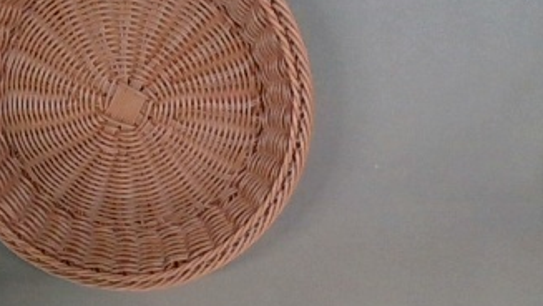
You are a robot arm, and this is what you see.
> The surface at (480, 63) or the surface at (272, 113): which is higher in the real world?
The surface at (272, 113).
